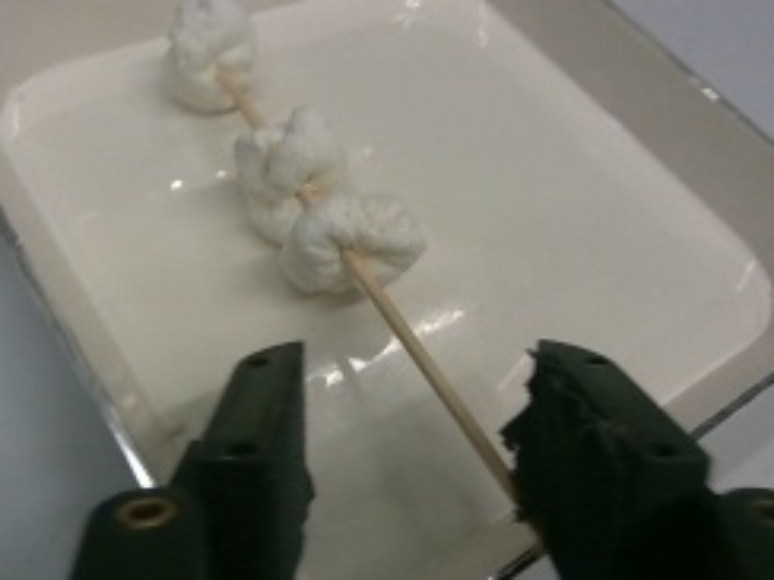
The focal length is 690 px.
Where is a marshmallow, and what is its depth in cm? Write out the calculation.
Position in the image: (214, 42)
Edge pixels: (173, 47), (251, 60)
Size in the image = √((251 − 173)² + (60 − 47)²) = 79 px
Physical size ≈ 1.7 cm
Depth = focal length × physical size ÷ size in the image = 690 × 1.7 ÷ 79 = 14.8 cm
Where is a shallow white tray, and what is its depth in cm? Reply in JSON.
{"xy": [642, 242], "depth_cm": 15.6}
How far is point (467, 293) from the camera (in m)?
0.141
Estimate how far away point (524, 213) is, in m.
0.155
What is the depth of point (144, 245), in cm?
13.5
